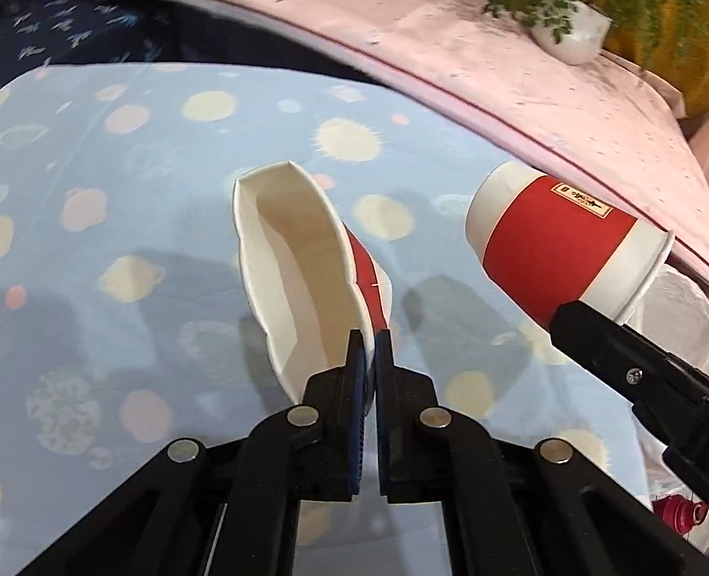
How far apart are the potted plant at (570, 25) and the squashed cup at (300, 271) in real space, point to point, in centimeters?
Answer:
about 73.4 centimeters
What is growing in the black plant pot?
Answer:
The pot is white; a green plant.
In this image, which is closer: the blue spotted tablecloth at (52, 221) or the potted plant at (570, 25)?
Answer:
the blue spotted tablecloth
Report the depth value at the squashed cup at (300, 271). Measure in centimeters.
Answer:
about 14.5 centimeters
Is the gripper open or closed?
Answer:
The gripper is closed, pinching the rim of a paper cup.
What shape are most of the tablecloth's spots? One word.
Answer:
Round
